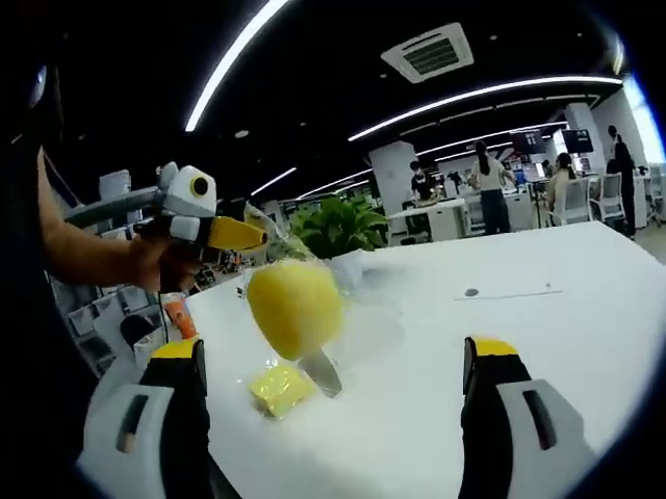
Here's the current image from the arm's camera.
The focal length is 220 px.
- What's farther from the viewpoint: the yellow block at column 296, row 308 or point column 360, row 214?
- Point column 360, row 214.
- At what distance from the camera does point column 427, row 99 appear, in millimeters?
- 2930 mm.
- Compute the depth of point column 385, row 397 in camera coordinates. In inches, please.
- 10.3 in.
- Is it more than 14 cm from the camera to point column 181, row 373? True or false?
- False.
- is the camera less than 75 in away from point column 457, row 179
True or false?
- False.
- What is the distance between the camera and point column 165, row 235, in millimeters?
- 187 mm.
